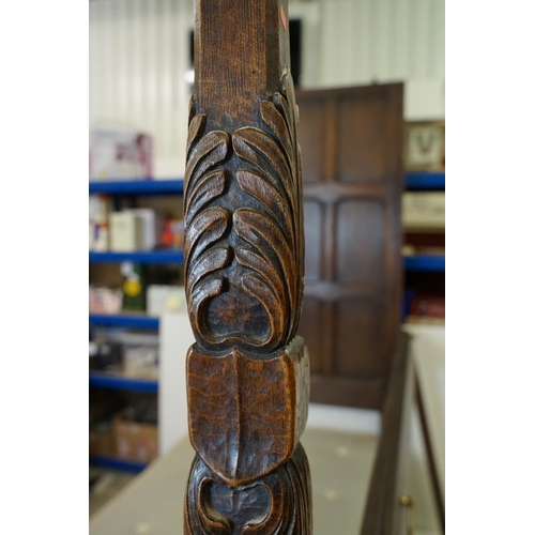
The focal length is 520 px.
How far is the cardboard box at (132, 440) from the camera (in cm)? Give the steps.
Opposite edges: (115, 417), (151, 462)
Actual span ≈ 37.8 cm
Span in the image = √((151 − 115)² + (462 − 417)²) = 58 px
Distance from the camera = focal length × actual span / span in the image = 520 × 37.8 / 58 = 338.9 cm
